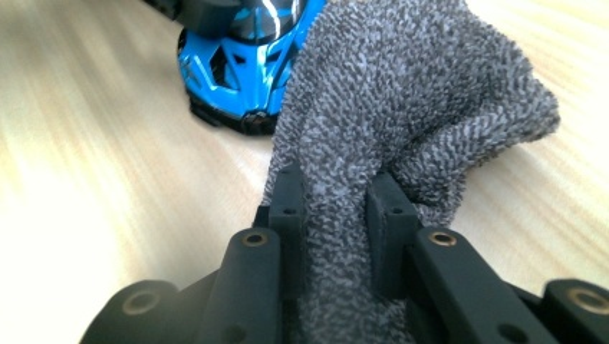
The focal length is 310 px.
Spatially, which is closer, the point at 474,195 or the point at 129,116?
the point at 474,195

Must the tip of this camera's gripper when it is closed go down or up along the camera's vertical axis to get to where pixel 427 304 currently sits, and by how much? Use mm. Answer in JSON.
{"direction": "down", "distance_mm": 18}

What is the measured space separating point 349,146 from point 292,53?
0.071 metres

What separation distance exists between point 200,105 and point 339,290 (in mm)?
96

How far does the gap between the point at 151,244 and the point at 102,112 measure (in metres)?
0.076

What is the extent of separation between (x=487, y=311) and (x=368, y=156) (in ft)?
0.142

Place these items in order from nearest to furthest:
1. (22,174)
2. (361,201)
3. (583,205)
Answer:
1. (361,201)
2. (583,205)
3. (22,174)

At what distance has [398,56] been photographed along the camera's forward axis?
0.082 meters

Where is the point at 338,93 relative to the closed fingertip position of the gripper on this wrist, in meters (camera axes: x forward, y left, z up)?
(-0.031, 0.000, 0.027)

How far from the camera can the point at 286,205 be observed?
70 mm

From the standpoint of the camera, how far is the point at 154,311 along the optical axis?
52mm

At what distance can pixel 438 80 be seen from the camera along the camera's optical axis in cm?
8.2

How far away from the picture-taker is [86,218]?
134mm

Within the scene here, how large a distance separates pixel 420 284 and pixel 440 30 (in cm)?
6.6

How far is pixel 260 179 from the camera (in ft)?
0.443

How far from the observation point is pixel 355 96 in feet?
0.264

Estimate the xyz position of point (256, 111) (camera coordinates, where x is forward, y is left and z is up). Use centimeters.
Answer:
(12.6, 1.9, 2.4)

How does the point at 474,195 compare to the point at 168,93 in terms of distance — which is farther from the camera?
the point at 168,93

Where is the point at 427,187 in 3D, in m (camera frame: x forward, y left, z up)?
(0.085, -0.034, -0.004)

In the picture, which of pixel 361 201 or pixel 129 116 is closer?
pixel 361 201

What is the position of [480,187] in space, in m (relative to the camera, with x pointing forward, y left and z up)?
(0.127, -0.072, -0.006)

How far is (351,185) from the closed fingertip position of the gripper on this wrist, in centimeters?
3.4

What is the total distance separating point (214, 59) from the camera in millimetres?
130

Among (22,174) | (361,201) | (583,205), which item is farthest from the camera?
(22,174)

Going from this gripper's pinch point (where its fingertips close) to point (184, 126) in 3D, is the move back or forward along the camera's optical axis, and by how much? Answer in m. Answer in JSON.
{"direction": "forward", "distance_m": 0.036}

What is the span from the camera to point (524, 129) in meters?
0.082

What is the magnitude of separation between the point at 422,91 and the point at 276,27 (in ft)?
0.256
